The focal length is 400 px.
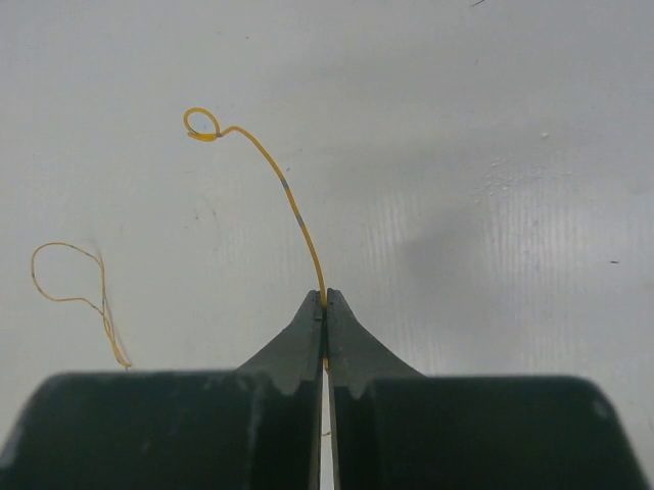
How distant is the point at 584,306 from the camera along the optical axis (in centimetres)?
24.8

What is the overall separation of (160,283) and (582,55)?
1.126 feet

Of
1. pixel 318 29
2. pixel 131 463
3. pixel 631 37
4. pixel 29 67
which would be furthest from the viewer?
pixel 29 67

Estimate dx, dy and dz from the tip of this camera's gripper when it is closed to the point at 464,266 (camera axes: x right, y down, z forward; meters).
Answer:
(0.094, -0.004, 0.116)

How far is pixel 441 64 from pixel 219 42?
0.557 ft

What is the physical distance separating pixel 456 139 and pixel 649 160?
0.113m

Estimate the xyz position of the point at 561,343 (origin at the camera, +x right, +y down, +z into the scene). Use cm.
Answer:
(15.2, 6.2, 25.2)

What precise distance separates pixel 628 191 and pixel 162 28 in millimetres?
356

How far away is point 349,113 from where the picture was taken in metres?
0.281

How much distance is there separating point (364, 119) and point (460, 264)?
4.71 inches

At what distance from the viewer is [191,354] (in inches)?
12.97

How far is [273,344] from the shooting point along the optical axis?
94 millimetres

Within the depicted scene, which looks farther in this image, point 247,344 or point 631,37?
point 247,344

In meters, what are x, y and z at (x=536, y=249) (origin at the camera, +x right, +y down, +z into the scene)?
(0.136, 0.002, 0.253)

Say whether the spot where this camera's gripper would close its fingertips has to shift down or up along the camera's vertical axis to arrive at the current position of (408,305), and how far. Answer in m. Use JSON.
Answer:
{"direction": "down", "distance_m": 0.023}

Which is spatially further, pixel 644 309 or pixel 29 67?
pixel 29 67

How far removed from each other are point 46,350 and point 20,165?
0.579 feet

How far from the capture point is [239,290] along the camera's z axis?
0.311 metres

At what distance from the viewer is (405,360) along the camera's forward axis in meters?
0.280

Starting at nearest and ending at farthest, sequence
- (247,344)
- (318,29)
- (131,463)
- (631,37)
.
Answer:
(131,463) < (631,37) < (318,29) < (247,344)

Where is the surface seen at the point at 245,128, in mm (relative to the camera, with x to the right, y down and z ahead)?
(-60, -90, 302)

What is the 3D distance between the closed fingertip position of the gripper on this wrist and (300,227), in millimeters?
148

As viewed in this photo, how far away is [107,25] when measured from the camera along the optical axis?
337 millimetres

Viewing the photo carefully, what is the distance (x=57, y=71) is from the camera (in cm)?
35.3

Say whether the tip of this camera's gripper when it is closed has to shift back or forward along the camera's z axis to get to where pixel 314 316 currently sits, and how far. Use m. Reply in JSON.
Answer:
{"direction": "back", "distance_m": 0.037}

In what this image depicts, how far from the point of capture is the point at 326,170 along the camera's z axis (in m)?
0.285

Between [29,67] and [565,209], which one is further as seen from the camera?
[29,67]
